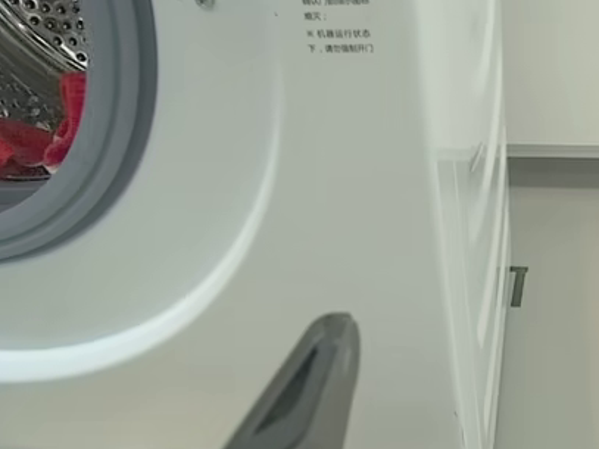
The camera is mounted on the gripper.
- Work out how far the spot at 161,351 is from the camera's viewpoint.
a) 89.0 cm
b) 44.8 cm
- b
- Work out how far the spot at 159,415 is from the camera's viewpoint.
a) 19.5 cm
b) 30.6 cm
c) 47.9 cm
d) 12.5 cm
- c
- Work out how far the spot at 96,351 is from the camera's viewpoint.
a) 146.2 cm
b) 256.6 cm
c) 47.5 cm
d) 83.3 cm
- c
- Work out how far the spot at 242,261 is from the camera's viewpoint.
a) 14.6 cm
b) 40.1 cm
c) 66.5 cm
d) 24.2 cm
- b
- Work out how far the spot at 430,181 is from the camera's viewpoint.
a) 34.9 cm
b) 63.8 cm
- a
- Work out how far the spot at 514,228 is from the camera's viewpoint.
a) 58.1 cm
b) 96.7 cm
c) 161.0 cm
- b
